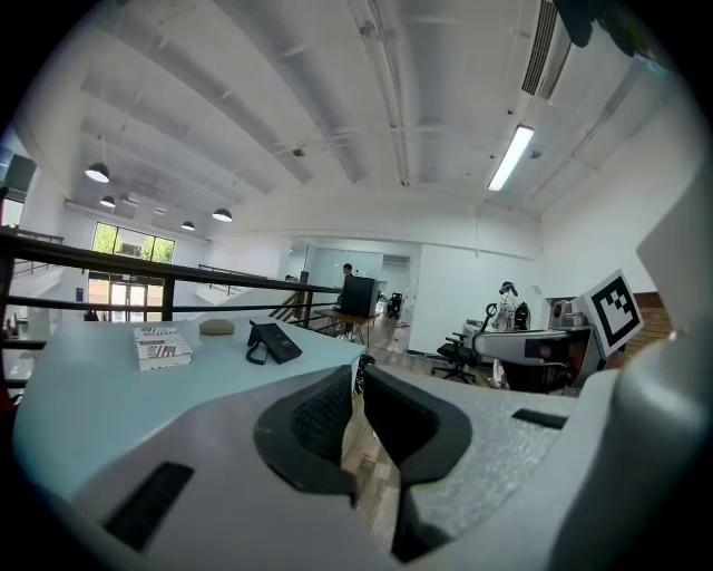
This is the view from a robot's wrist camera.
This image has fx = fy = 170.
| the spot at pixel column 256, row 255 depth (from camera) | 446 centimeters |
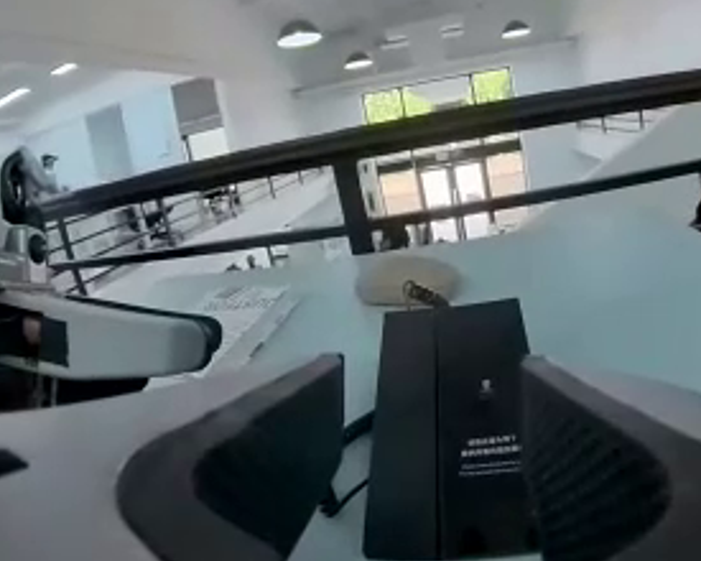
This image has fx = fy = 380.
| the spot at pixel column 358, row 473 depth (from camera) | 32 centimeters |
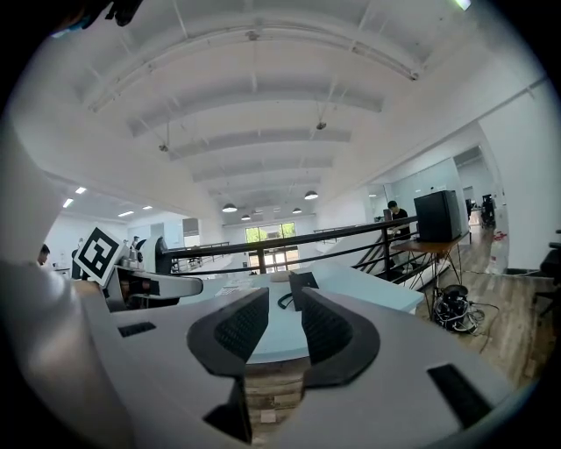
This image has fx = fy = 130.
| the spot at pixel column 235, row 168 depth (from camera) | 445 centimeters |
